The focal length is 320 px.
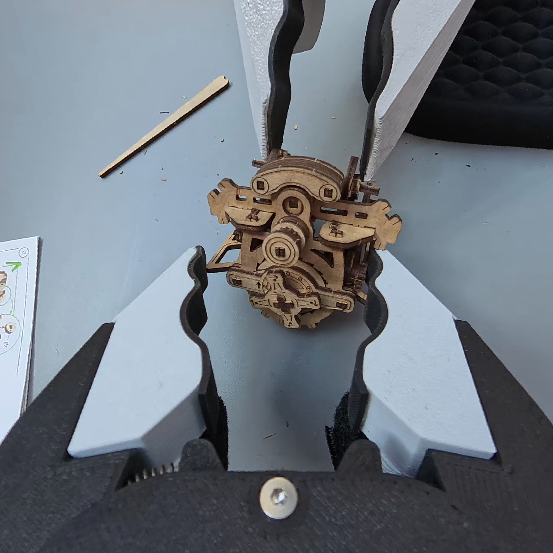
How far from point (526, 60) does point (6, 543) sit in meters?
0.273

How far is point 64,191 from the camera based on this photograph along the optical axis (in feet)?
0.691

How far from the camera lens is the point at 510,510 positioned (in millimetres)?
51

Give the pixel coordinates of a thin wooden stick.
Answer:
[162,127]

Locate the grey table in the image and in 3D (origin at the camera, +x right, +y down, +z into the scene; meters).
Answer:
(30,57), at (-0.181, -0.162, 0.244)

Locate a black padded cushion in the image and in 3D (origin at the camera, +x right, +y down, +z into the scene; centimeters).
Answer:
[548,57], at (15.4, -12.3, 17.4)

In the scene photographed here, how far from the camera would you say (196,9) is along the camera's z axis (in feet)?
0.781

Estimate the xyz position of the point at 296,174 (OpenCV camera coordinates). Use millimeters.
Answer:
(7, -34, 108)

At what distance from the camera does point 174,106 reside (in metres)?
0.218

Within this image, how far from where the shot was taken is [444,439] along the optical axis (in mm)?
61

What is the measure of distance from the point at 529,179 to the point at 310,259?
0.486ft

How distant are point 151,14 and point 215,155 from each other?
0.441ft

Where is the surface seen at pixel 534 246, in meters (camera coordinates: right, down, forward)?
(0.139, -0.016, 0.166)

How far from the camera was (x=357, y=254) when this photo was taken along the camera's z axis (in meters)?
0.130

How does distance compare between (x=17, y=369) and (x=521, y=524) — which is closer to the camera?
(x=521, y=524)

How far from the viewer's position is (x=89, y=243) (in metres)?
0.199

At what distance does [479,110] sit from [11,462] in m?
0.230

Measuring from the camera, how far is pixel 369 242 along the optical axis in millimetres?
126

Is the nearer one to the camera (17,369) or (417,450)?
(417,450)

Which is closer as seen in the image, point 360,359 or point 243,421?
point 360,359
